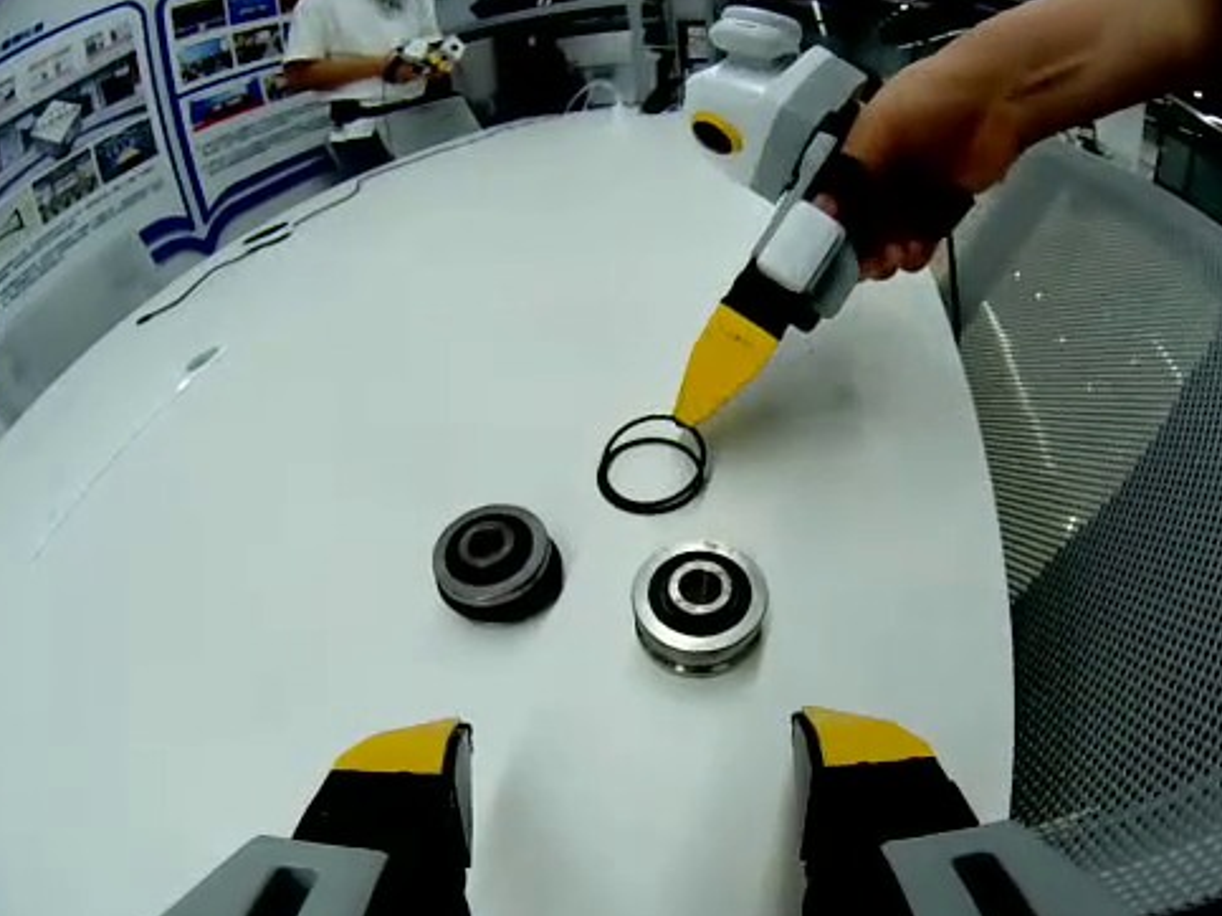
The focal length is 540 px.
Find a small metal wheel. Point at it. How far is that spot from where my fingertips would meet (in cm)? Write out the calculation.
Where the fingertips would meet: pixel (639, 726), depth ≈ 11.6 cm
Small metal wheel: pixel (697, 590), depth ≈ 15.9 cm
Forward = object depth - fingertip depth = 15.9 - 11.6 = 4.3 cm
Right of the fingertips ≈ 1.8 cm
Down from the fingertips ≈ -2.4 cm
Straight-line distance = √(forward² + right² + down²) = √(4.3² + 1.8² + (-2.4)²) = 5.2 cm
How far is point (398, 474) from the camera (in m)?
0.237
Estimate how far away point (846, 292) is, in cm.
19.5
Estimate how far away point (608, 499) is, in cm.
21.3
